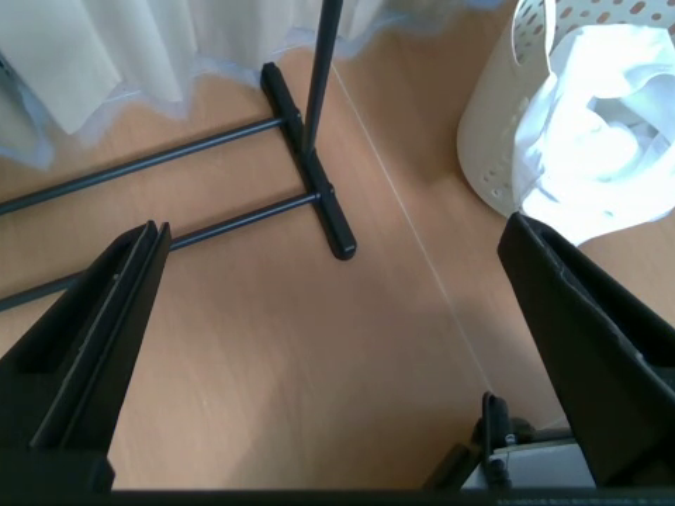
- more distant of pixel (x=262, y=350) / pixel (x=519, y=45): pixel (x=262, y=350)
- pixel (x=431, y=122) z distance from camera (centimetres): 93.4
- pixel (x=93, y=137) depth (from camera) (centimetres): 82.3
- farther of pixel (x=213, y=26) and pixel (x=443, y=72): pixel (x=443, y=72)
